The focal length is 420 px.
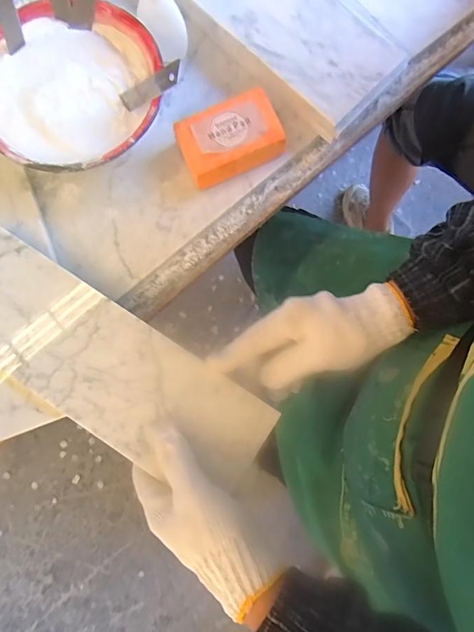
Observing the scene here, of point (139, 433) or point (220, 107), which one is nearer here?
point (139, 433)

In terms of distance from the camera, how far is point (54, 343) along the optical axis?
0.36 m

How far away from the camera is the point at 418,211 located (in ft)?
4.09

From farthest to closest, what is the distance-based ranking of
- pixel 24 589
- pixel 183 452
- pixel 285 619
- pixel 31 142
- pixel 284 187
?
pixel 24 589 > pixel 284 187 > pixel 31 142 > pixel 183 452 > pixel 285 619

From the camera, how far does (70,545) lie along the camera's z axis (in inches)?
43.03

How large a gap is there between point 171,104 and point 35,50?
0.12 meters

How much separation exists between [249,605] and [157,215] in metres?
0.33

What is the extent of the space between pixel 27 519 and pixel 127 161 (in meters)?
1.07

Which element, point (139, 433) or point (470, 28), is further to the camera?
point (470, 28)

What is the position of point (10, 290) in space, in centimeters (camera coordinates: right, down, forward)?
(-19.9, -2.2, 37.3)

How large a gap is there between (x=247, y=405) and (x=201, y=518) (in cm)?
9.6

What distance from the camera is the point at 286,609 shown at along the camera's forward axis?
0.907ft

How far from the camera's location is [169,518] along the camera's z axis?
0.32 m

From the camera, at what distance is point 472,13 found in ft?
1.46

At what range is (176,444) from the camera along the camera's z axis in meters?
0.33

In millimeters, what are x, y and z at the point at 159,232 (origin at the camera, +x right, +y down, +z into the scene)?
(-73, -79, 401)

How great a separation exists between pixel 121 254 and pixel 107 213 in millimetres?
43

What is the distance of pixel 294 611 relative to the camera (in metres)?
0.28

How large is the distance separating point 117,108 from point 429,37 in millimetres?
333

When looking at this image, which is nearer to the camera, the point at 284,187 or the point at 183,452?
the point at 183,452

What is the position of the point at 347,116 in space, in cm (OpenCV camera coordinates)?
(10.4, -18.7, 39.4)

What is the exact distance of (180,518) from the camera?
12.18 inches

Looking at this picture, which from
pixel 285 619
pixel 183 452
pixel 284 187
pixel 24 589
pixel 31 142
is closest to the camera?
pixel 285 619
